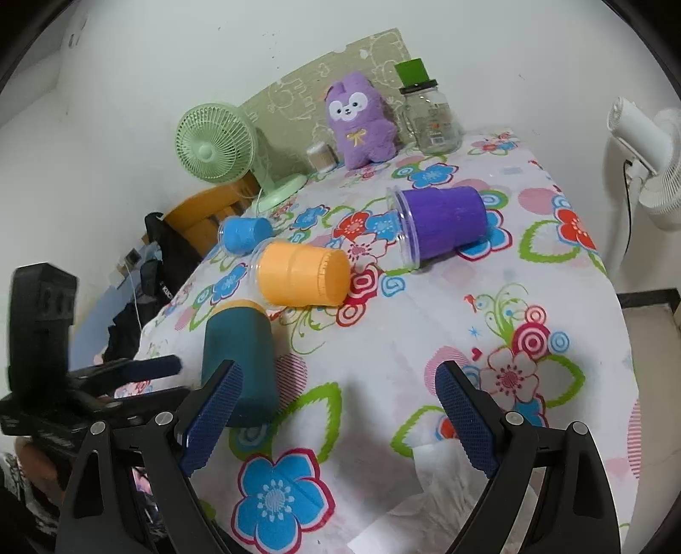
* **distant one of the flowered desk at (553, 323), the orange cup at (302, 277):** the orange cup
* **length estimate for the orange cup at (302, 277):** 0.091m
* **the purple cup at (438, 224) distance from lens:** 0.193m
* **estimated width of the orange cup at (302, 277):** 0.061m
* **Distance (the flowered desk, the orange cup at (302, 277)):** 0.204m
